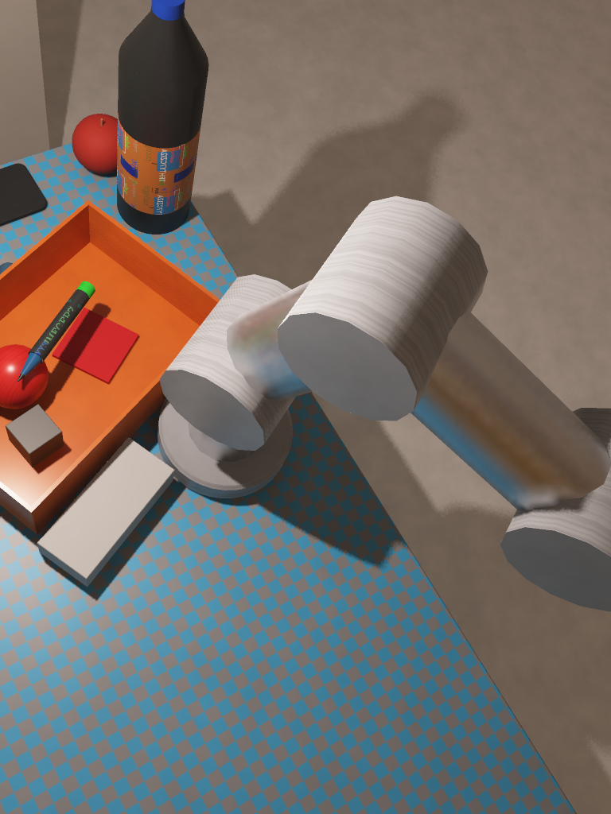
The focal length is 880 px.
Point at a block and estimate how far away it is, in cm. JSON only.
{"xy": [106, 511], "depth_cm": 86.8}
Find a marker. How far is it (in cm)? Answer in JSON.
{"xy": [57, 327], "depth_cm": 89.5}
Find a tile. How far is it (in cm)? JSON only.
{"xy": [95, 345], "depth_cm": 96.9}
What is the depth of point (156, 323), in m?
1.001
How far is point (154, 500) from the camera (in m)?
0.906
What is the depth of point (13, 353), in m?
0.881
